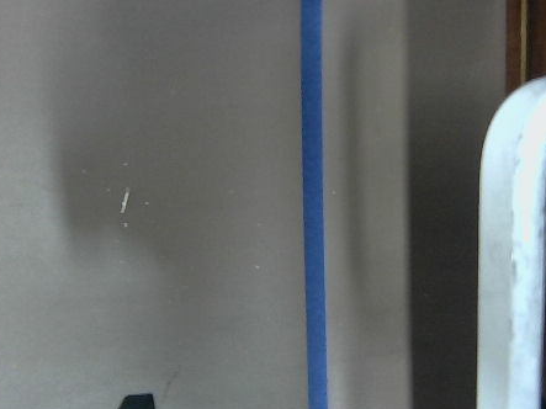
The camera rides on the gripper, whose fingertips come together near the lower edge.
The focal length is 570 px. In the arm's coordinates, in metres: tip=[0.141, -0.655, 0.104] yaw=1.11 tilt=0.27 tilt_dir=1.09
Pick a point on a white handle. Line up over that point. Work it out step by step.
White handle: pixel (514, 272)
Where the gripper would land: (246, 298)
Offset right in the image ≈ 0.039 m
Offset up in the image ≈ 0.041 m
Image right, in the arm's axes = (cos(yaw), sin(yaw)) = (cos(1.11), sin(1.11)) = (0.445, 0.896)
Image up, in the arm's axes = (-sin(yaw), cos(yaw)) = (-0.896, 0.445)
Move = offset right * image right + offset up * image up = 0.039 * (0.445, 0.896) + 0.041 * (-0.896, 0.445) = (-0.019, 0.053) m
Target = tip + move = (0.141, -0.655) + (-0.019, 0.053) = (0.122, -0.602) m
Length of the move = sqrt((-0.019)^2 + 0.053^2) = 0.056 m
Lined up to begin with (within 0.02 m)? 0.056 >= 0.02, so no
